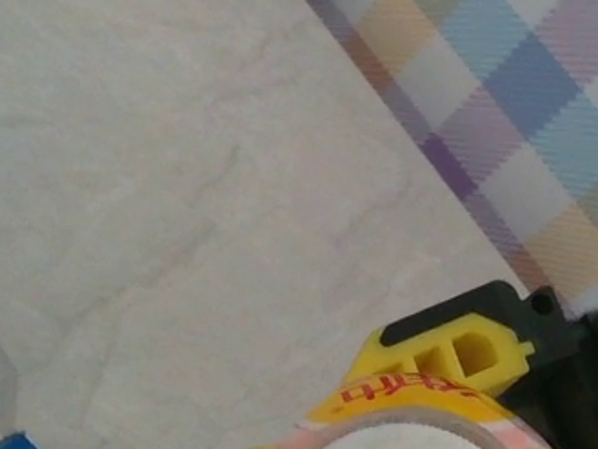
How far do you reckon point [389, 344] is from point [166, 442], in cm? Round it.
32 cm
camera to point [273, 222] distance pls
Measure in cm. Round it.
62 cm
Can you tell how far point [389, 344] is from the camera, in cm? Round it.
18 cm
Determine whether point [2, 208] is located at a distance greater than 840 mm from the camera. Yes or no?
No
